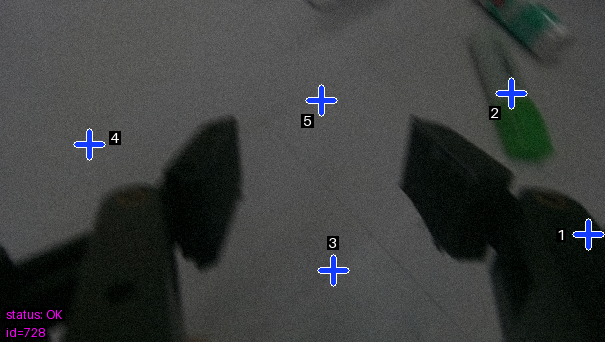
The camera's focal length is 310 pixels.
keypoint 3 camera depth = 15 cm.
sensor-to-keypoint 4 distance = 17 cm.
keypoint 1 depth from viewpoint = 6 cm.
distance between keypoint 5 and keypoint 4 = 14 cm.
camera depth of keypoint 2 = 20 cm.
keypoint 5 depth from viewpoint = 20 cm.
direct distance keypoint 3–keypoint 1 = 10 cm.
